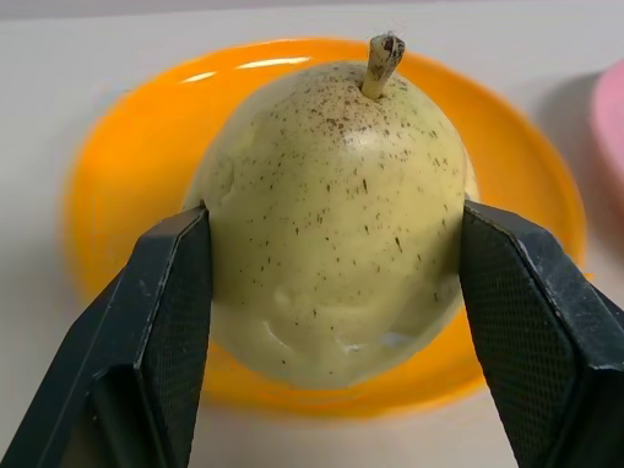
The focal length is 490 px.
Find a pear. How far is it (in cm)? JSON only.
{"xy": [334, 218], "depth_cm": 8.6}
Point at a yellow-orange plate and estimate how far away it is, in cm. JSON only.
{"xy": [130, 163], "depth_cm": 20.7}
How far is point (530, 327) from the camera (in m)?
0.07
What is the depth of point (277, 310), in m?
0.09
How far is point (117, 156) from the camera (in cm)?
20.8
